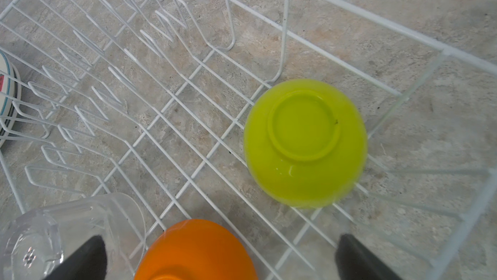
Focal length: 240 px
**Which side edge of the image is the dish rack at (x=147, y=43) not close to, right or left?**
right

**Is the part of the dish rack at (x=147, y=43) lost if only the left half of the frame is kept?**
no

